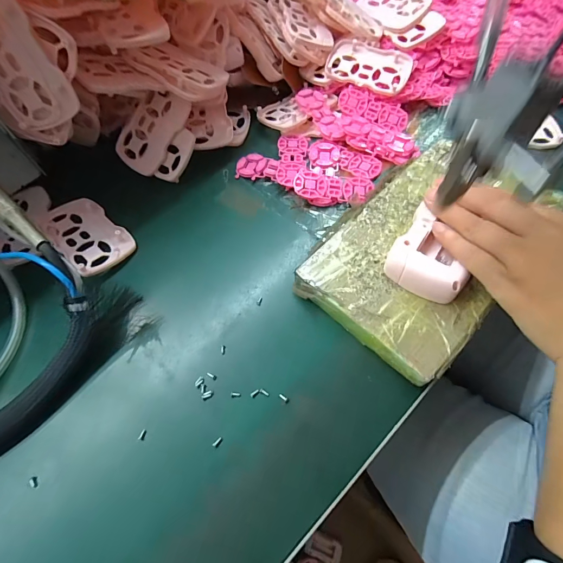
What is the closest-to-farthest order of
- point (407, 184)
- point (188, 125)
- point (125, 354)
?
point (125, 354) → point (407, 184) → point (188, 125)

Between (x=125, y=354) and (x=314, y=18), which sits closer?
(x=125, y=354)

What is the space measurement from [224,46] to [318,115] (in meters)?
0.12

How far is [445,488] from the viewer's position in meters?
0.29

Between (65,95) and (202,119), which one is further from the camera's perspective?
(202,119)

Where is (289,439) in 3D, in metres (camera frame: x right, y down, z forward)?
(0.005, 0.102, 0.214)

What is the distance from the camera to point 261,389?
23.1 cm

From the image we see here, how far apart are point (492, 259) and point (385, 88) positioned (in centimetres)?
24.4

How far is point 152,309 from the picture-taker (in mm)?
268

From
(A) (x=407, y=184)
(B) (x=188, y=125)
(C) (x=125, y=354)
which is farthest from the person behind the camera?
(B) (x=188, y=125)

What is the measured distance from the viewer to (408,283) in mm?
233

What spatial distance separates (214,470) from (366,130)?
327 mm

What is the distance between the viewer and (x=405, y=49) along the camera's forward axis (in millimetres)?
372

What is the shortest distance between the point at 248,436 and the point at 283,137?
286mm

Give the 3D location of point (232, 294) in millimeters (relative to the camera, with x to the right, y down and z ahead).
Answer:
(-40, 10, 271)

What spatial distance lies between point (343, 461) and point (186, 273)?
18.6 centimetres

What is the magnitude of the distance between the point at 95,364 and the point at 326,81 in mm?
361

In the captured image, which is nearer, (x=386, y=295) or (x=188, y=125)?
(x=386, y=295)

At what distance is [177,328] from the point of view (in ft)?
0.85

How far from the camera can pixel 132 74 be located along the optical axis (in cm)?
30.2

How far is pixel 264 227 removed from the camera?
0.995 feet

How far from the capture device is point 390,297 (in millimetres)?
237

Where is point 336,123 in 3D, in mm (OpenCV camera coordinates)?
(57, -163, 343)
